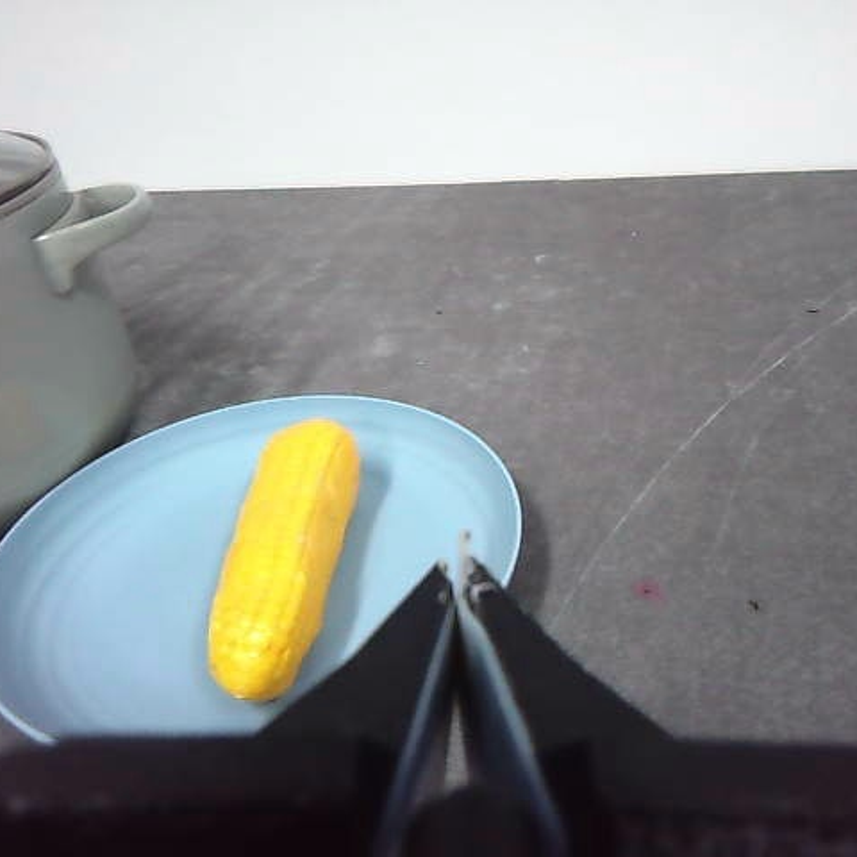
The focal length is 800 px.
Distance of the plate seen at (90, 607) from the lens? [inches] The plate seen at (90, 607) has a depth from the camera of 12.0 in.
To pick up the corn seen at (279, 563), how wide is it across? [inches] The corn seen at (279, 563) measures 1.4 in across.
